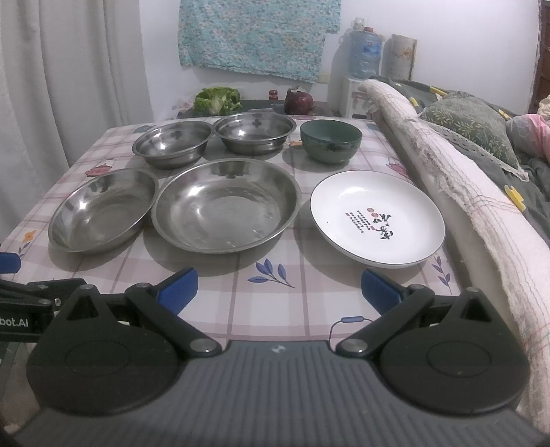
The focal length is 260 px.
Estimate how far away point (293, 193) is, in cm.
33.5
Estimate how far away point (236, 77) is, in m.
2.001
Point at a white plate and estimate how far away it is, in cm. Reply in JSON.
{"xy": [377, 218], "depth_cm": 33.0}
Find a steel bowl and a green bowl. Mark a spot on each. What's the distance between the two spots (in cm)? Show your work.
Steel bowl: pixel (232, 205), depth ≈ 36.3 cm
Green bowl: pixel (333, 145), depth ≈ 41.0 cm
Offset in the image plane ≈ 18.6 cm
Depth offset = 41.0 - 36.3 = 4.7 cm
Distance = √(offset in the image plane² + depth offset²) = √(18.6² + 4.7²) = 19.2 cm
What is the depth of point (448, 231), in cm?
33.0
